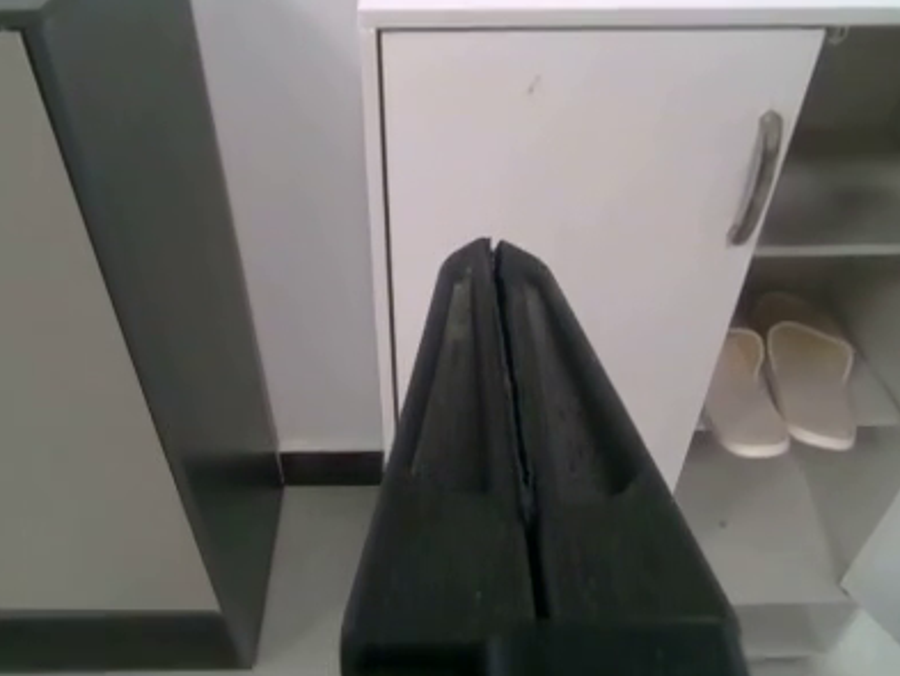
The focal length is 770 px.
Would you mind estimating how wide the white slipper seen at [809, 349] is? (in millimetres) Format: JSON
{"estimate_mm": 89}
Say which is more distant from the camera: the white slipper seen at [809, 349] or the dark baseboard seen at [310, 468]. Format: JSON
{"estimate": "dark baseboard"}
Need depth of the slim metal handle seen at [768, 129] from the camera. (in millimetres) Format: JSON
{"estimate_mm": 438}
